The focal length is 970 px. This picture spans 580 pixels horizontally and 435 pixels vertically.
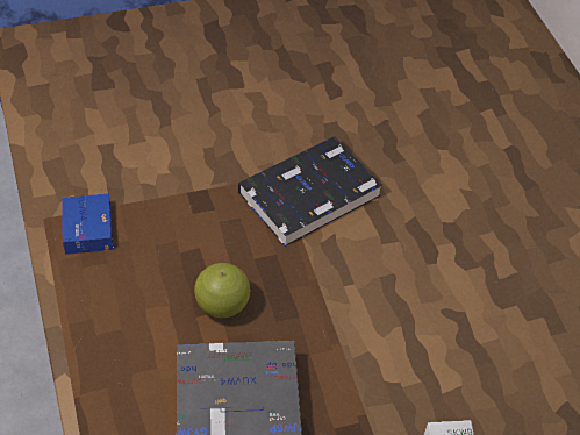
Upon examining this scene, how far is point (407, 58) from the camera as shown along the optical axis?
5.559 feet

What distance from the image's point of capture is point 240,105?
160.2cm

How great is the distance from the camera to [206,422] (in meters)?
1.200

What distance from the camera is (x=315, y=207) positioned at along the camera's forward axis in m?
1.439

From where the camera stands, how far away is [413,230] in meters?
1.451

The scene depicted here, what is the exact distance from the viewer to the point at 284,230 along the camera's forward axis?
1.408 meters

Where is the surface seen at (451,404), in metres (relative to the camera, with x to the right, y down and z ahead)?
(0.213, 0.247, 1.268)

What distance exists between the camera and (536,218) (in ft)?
4.848

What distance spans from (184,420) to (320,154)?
1.633 ft

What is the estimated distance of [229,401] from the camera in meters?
1.220

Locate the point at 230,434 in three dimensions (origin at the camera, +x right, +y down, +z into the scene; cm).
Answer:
(-7.3, 26.7, 119.2)

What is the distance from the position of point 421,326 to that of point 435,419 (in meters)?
0.144

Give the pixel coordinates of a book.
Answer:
(309,190)

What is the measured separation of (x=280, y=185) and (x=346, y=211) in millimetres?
107
